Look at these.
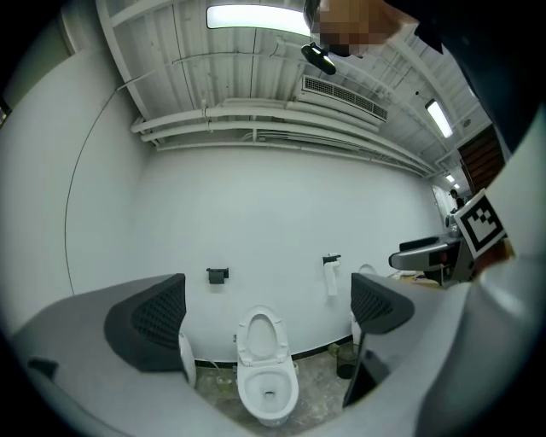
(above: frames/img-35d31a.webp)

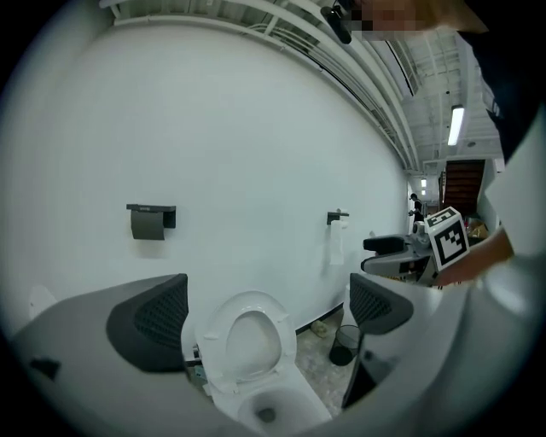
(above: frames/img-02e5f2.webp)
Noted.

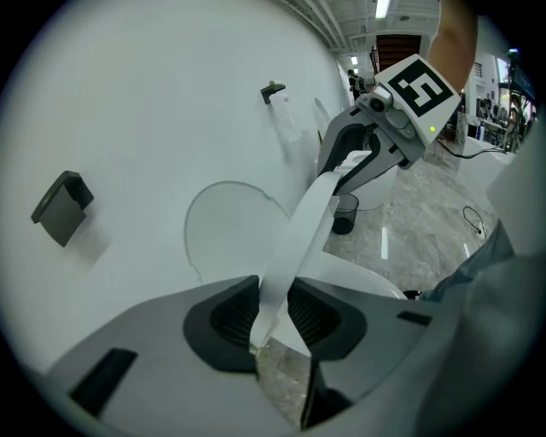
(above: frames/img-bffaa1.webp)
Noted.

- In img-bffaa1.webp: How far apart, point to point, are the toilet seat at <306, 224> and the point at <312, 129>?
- Just about 1.53 m.
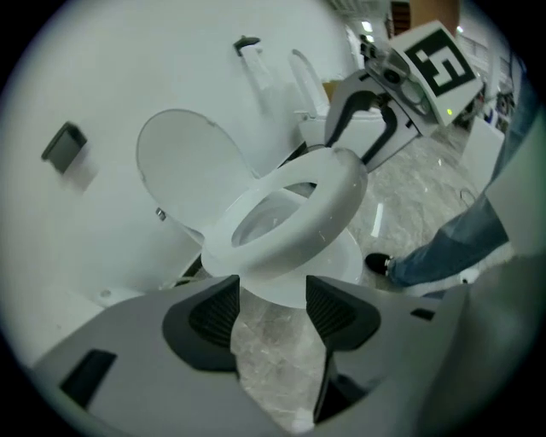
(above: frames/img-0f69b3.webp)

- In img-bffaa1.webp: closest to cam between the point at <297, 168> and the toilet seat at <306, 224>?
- The closer one is the toilet seat at <306, 224>.
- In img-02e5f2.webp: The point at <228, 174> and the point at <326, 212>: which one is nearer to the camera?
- The point at <228, 174>, by the look of it.
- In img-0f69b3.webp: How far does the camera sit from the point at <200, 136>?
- Around 0.37 m.
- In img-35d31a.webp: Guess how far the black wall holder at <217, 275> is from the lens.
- Around 0.99 m.
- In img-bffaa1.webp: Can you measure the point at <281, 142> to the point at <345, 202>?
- Best guess: 0.70 m.
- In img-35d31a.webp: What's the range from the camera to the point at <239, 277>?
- It's roughly 1.10 m from the lens.
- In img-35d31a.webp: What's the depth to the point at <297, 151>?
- The point at <297, 151> sits about 1.60 m away.
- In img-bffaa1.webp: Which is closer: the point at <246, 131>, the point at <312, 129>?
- That would be the point at <246, 131>.
